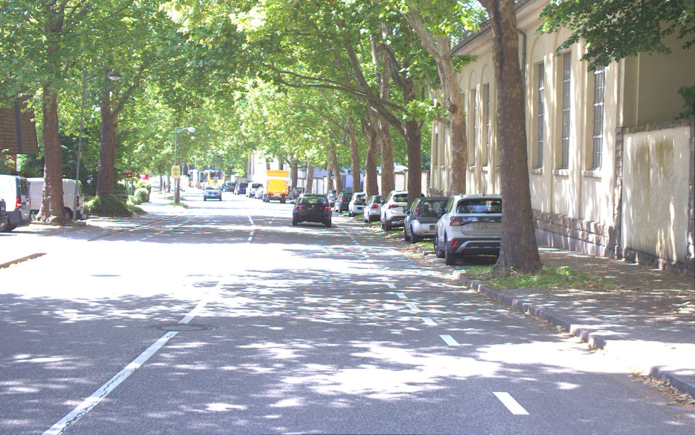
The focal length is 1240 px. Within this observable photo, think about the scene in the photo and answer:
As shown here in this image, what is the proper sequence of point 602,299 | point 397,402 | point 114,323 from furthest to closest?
point 602,299, point 114,323, point 397,402

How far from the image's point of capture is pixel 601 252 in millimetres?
30176

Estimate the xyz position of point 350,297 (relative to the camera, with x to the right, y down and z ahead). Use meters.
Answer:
(0.07, 1.23, 18.26)

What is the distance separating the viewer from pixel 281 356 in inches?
457

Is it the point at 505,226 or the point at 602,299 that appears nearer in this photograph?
the point at 602,299

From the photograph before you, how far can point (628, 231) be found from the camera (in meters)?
27.8

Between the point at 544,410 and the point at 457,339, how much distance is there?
4318 mm

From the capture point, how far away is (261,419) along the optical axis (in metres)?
8.37

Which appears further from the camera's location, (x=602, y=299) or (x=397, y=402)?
(x=602, y=299)

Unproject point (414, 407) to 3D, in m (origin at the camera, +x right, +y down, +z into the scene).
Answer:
(0.49, 1.37, 8.82)

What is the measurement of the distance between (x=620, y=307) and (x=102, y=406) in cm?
894

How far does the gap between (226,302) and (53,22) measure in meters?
26.3

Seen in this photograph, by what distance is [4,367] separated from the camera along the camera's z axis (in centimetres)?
1068

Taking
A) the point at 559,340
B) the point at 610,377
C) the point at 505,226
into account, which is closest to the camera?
the point at 610,377

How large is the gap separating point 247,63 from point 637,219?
18.7 meters

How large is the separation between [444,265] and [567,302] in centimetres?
1046

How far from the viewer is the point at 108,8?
146 ft

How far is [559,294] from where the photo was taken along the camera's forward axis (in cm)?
1790

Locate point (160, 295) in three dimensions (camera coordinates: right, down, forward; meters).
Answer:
(-2.69, 1.19, 18.02)

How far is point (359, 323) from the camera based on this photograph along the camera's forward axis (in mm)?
14549

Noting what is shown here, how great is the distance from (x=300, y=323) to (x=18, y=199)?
2695cm

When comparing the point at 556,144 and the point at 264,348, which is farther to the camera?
the point at 556,144

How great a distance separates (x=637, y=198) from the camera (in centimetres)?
2726
